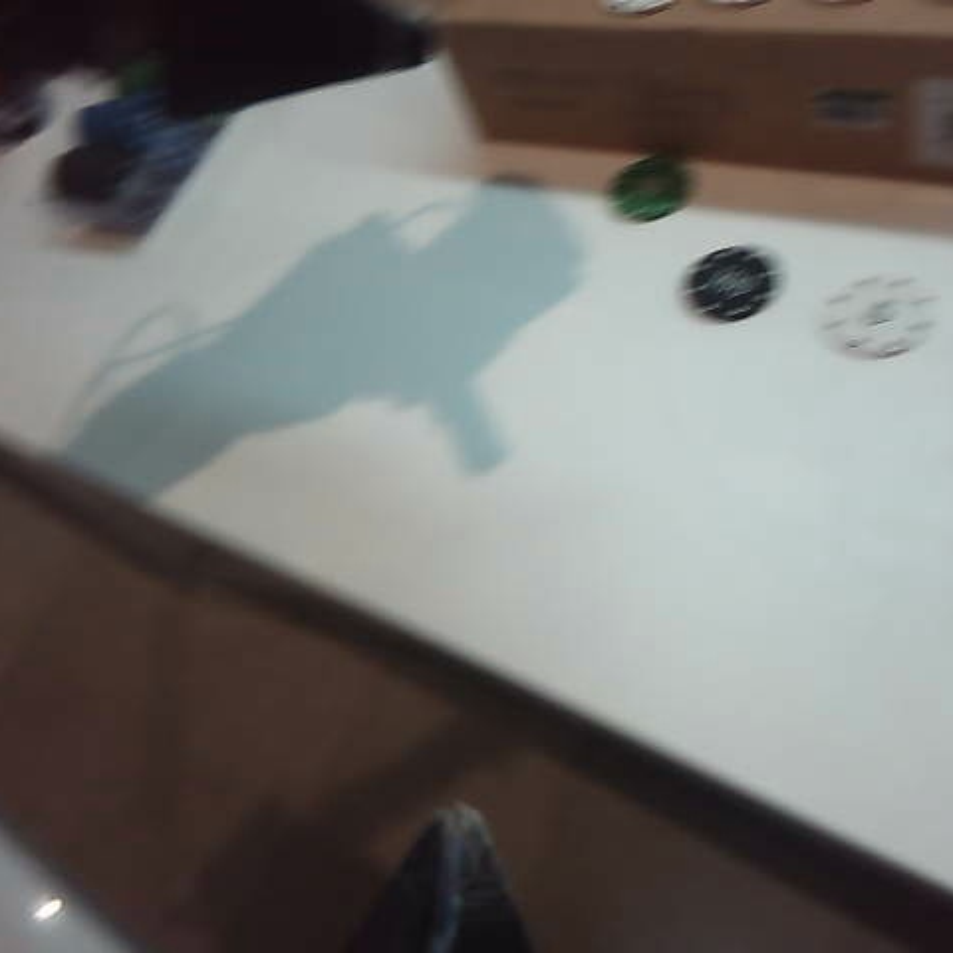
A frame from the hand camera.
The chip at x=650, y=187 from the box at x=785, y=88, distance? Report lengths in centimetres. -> 7.4
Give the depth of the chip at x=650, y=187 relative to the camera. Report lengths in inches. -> 16.3
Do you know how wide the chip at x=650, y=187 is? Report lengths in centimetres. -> 3.7
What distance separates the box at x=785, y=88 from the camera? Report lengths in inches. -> 14.2
